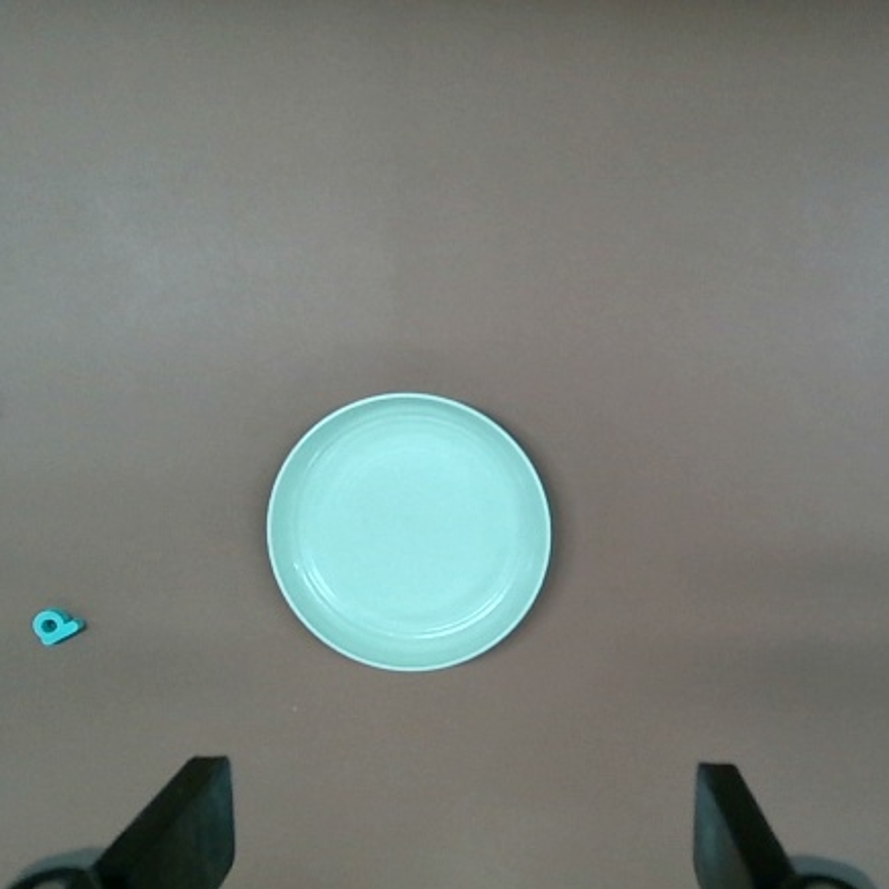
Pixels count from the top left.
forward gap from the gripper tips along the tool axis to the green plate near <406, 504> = 0.410 metres
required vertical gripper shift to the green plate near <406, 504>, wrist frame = up: 0.004 metres
